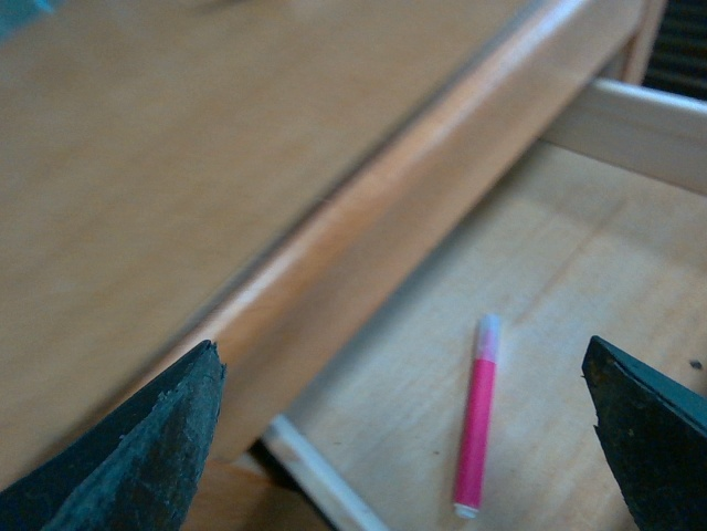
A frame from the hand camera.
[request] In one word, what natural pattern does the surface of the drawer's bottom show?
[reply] Woodgrain
[request] What's the approach distance from the fingertips to the pink marker at (477, 425) (centimetres)?
[reply] 11.8cm
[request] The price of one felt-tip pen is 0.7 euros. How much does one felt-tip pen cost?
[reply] One felt-tip pen costs 0.7 euros.
[request] In the gripper's frame, what is the left/right and up/down move toward the pink marker at (477, 425) (centimetres)?
[reply] 7.1cm to the right and 16.2cm down
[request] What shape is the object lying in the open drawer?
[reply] It is a long, thin cylinder.
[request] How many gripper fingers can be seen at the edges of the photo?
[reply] Two gripper fingers can be seen.
